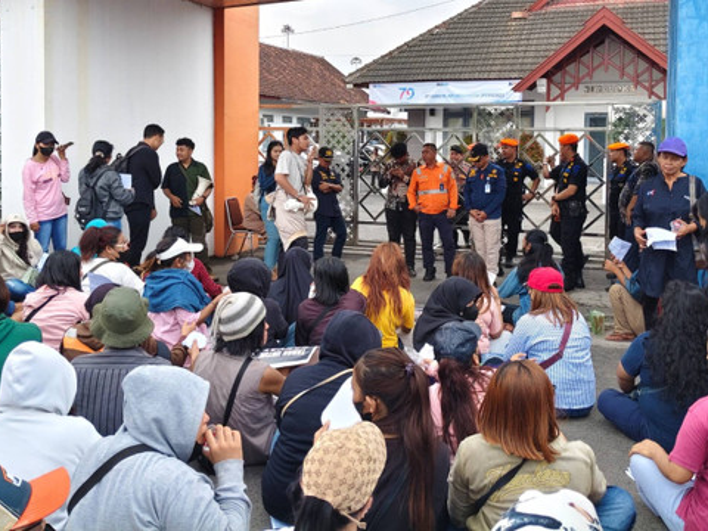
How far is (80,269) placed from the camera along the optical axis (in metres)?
6.08

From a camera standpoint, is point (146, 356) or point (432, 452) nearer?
point (432, 452)

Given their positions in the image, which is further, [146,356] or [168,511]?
[146,356]

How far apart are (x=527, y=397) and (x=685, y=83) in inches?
194

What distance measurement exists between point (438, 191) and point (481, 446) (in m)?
7.53

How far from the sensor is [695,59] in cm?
726

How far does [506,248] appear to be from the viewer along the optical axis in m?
11.6

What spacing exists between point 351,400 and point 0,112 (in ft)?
26.6

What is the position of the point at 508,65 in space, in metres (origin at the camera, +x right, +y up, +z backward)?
(4.65, 6.02, -25.57)

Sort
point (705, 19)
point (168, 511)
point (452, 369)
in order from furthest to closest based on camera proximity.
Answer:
point (705, 19) > point (452, 369) > point (168, 511)

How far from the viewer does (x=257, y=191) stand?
434 inches

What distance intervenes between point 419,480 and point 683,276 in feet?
14.8

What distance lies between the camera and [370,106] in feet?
39.6

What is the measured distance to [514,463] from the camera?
3444 millimetres

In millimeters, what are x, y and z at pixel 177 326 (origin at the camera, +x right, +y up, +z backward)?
(-1264, -439, -6164)

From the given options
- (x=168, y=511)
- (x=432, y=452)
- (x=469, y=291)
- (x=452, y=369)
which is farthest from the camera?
(x=469, y=291)

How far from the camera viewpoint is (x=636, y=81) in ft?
70.1

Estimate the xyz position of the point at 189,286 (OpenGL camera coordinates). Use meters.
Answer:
(-1.19, -0.16, -6.24)

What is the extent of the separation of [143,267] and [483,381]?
12.3 ft

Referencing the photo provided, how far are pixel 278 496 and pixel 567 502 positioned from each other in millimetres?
2254

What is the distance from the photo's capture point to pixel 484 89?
83.7 feet

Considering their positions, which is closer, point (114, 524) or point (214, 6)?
point (114, 524)

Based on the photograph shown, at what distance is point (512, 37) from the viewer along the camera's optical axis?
87.2ft
